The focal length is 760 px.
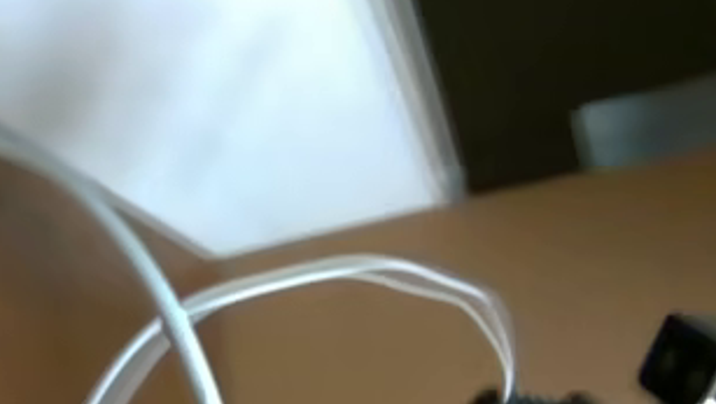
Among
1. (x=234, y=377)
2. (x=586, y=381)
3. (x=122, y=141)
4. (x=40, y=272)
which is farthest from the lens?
(x=234, y=377)

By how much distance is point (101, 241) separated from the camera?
0.82 meters

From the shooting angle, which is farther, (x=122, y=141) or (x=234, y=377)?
(x=234, y=377)

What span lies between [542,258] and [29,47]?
0.73 m

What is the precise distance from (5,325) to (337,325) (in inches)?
22.35

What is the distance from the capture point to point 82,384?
0.71 meters

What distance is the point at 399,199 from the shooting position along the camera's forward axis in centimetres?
110.1

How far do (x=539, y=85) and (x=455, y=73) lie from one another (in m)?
0.12

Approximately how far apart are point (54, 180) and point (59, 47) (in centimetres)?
19.6

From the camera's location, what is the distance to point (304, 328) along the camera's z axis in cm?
111.2

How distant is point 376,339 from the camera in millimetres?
1090

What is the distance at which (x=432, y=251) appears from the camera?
1117 millimetres

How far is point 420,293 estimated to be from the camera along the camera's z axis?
3.611 feet

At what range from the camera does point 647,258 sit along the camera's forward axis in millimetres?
1049

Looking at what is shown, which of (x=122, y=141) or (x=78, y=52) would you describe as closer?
(x=78, y=52)

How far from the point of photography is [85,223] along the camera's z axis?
0.80 m

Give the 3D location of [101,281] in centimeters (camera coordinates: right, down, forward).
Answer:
(-28.1, 8.6, 79.8)

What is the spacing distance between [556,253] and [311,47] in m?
0.53

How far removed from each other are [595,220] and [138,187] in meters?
0.61

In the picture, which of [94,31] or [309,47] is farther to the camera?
[309,47]

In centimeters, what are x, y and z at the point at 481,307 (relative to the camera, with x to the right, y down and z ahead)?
(16.7, 14.7, 107.6)

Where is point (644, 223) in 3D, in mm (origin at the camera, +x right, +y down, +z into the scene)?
(370, 32, 1063)

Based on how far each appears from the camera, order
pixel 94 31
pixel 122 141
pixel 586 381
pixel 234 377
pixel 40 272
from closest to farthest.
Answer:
pixel 94 31, pixel 40 272, pixel 122 141, pixel 586 381, pixel 234 377
